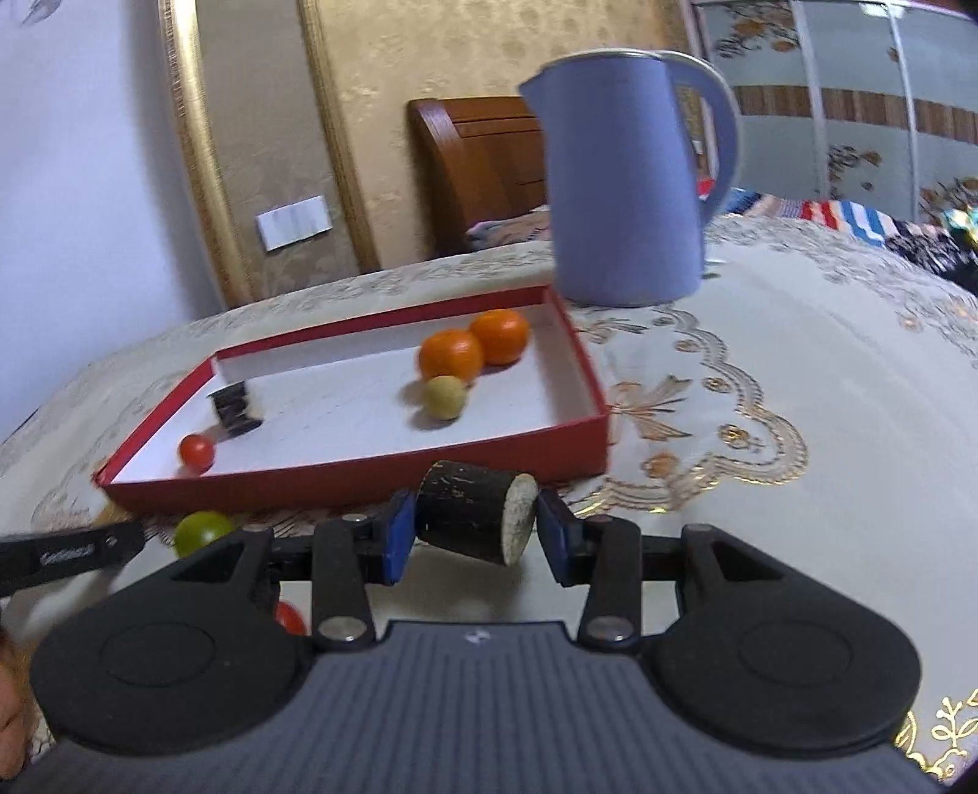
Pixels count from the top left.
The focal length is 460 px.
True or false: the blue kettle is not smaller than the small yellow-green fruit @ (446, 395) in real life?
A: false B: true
B
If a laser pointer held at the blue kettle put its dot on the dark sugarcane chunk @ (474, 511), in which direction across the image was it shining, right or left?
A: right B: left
B
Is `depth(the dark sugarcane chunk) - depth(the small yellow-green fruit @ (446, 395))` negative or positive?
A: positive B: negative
B
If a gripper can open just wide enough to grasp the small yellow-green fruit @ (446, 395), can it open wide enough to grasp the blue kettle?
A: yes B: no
B
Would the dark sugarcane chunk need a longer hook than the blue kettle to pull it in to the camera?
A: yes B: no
B
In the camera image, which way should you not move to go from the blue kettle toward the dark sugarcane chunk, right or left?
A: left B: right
B
